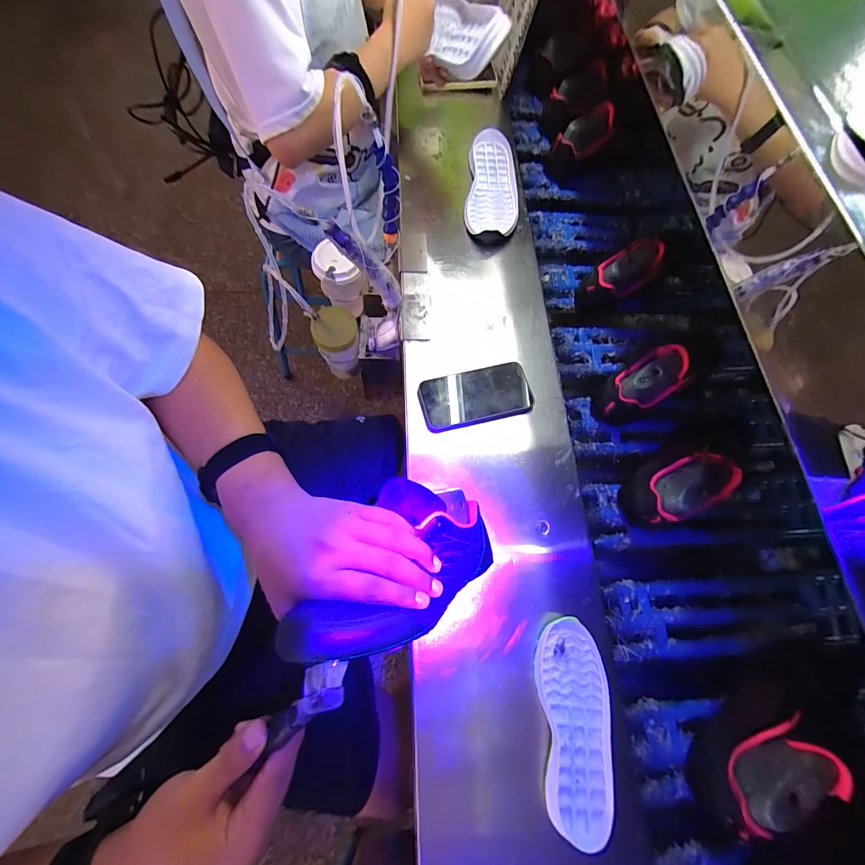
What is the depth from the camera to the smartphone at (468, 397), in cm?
54.4
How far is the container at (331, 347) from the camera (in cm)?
66.3
